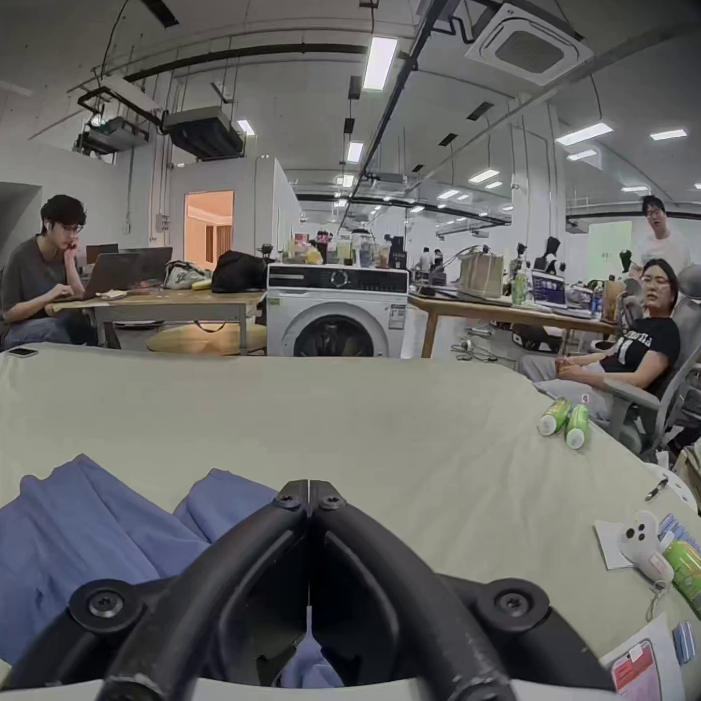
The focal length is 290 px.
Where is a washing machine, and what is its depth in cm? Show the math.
Position in the image: (323, 311)
Endpoints: (267, 309), (405, 313)
Apparent size = sqrt((405 - 267)^2 + (313 - 309)^2) = 138 px
True size: about 58.0 cm
Distance from the camera = focal length * true size / apparent size = 290 * 58.0 / 138 = 121.9 cm
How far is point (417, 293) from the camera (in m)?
1.25
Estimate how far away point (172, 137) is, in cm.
402.2
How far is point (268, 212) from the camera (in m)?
5.62
